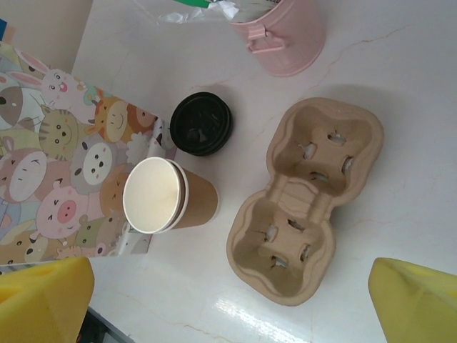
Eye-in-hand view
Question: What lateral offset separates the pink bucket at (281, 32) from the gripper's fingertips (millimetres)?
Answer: 54mm to the right

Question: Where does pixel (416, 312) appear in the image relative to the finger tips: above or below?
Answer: below

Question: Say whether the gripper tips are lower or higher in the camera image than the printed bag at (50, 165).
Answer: lower

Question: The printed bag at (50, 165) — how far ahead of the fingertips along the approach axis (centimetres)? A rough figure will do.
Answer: around 18cm

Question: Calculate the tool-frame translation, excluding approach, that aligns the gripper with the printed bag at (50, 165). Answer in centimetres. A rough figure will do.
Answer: 18cm to the left; 5cm down

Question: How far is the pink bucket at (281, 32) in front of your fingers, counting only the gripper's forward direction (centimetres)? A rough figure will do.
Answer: around 26cm

